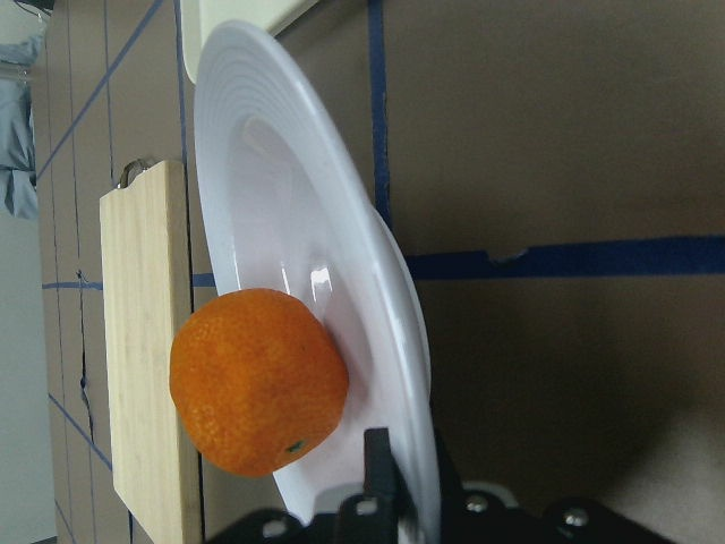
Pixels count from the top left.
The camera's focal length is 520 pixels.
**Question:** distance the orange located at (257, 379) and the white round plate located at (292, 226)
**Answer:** 0.083 metres

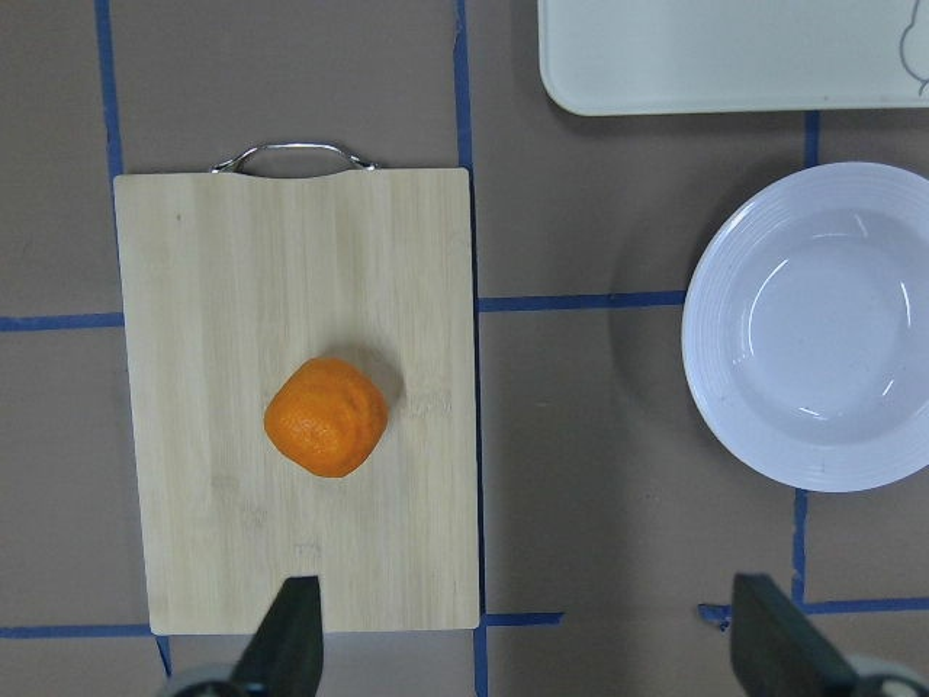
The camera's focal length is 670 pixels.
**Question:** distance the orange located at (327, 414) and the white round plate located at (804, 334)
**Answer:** 0.327 metres

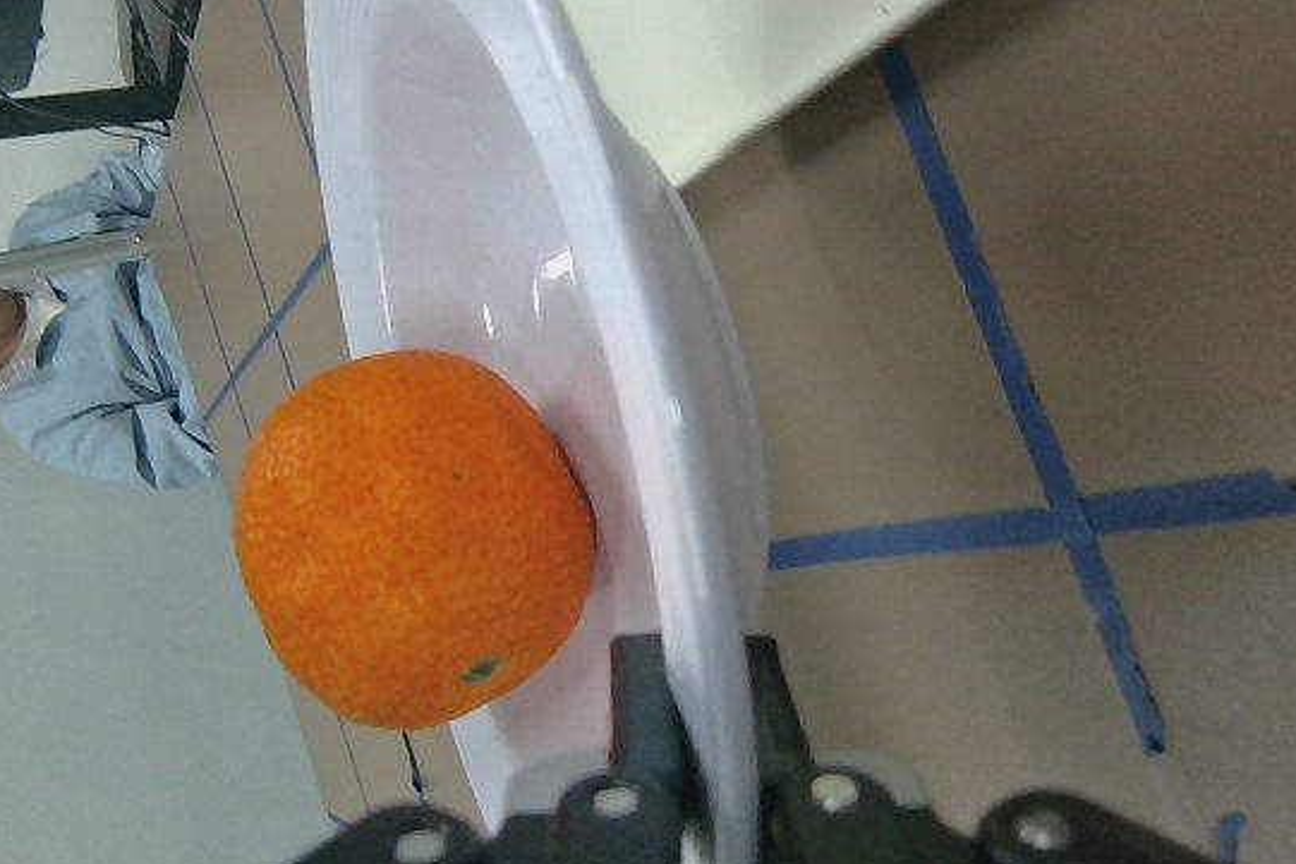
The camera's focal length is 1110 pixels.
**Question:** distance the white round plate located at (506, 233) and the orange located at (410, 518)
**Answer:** 0.071 metres

